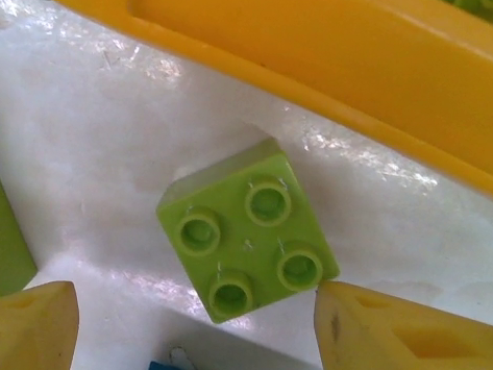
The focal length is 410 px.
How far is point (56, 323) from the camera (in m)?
0.080
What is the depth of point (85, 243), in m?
0.115
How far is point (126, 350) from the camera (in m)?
0.120
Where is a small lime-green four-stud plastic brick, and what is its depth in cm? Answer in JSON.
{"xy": [239, 221], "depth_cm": 9.0}
